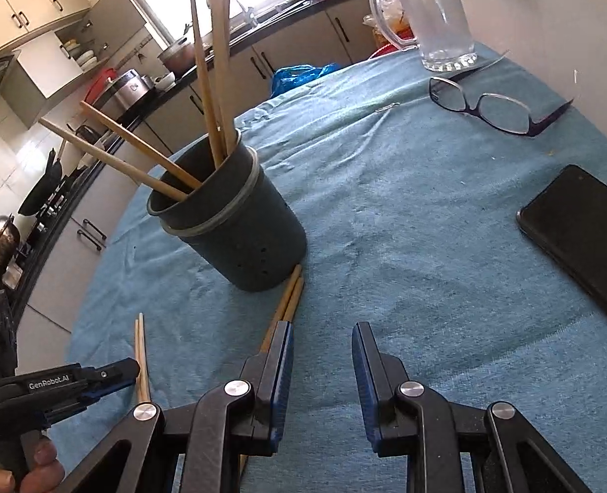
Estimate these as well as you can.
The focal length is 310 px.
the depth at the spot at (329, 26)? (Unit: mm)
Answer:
Looks like 1064 millimeters.
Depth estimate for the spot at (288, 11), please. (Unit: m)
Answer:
It's about 1.116 meters away.
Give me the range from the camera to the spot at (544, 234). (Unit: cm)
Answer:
Approximately 14.0 centimeters.
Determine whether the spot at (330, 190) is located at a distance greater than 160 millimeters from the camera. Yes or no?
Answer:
yes
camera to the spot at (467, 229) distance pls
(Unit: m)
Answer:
0.178 meters.
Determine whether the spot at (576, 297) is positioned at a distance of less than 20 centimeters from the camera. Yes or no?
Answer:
yes
